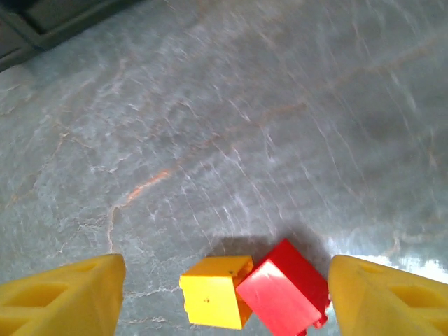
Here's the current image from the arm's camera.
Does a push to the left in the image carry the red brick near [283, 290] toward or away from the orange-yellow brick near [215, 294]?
Toward.

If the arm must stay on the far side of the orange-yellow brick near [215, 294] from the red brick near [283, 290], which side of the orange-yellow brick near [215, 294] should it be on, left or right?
Left.

